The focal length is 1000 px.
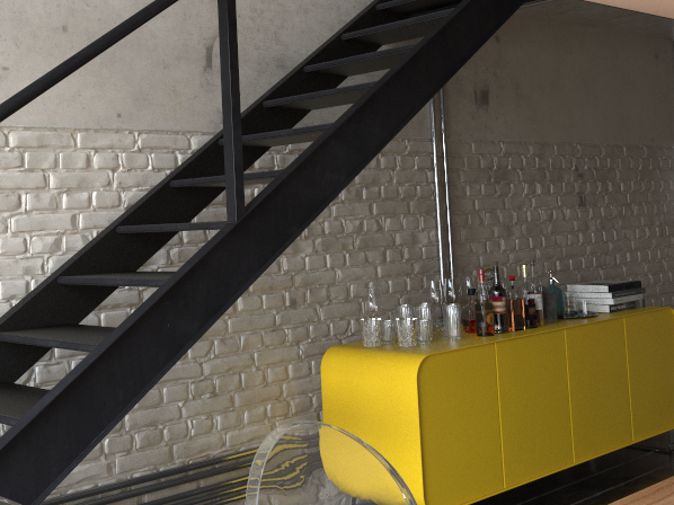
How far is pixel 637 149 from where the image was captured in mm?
6737

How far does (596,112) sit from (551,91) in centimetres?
51

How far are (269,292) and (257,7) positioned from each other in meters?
1.27

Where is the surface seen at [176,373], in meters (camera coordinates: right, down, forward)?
(-0.65, 0.48, 4.05)

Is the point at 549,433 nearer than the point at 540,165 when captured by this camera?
Yes

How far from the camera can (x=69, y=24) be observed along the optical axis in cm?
369

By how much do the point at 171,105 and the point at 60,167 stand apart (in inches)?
22.9

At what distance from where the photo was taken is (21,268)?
3.57 m

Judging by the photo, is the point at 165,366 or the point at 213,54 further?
the point at 213,54

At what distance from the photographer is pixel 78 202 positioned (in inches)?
147

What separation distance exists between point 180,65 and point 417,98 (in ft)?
3.38

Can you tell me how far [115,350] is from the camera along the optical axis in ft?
9.16

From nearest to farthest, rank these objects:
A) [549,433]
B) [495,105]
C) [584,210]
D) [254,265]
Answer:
[254,265] → [549,433] → [495,105] → [584,210]

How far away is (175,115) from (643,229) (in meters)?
3.83

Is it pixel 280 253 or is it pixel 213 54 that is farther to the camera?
pixel 213 54

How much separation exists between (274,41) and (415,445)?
184 centimetres

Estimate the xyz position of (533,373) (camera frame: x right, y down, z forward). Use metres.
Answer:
(0.89, 0.54, 4.68)

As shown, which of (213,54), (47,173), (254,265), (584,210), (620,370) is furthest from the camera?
(584,210)

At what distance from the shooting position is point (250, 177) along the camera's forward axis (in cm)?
342

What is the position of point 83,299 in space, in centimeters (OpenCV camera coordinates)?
(-89, 16, 350)

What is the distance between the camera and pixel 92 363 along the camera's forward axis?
8.99 feet

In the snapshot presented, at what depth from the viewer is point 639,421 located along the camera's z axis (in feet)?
17.5

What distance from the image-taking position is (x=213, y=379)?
4.19 meters
